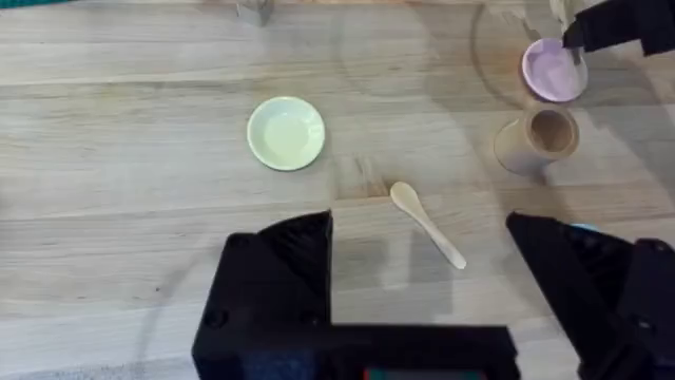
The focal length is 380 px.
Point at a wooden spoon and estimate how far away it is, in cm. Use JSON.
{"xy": [426, 223], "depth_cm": 40.1}
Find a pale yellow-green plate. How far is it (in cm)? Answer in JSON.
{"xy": [285, 133], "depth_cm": 40.4}
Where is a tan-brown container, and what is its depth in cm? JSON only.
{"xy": [538, 139], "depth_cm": 40.8}
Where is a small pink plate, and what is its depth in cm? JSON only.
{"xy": [550, 70], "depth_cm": 44.9}
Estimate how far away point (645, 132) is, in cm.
45.6
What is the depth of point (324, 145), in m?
0.411
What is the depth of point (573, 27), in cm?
35.9
